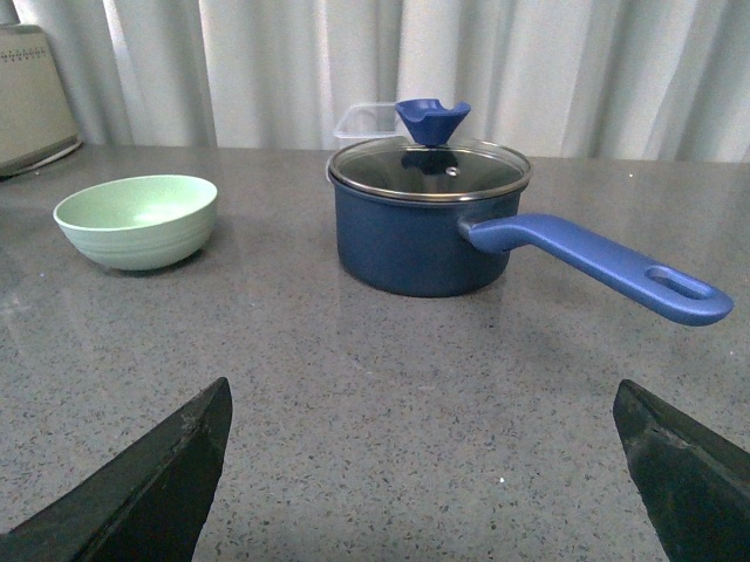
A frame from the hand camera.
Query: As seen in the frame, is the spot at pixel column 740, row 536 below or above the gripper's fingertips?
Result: Below
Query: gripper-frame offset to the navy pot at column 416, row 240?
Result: Right: 2.2 cm; down: 7.8 cm; forward: 25.0 cm
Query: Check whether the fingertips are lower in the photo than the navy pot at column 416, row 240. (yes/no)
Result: Yes
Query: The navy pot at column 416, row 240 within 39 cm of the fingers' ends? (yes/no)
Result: Yes
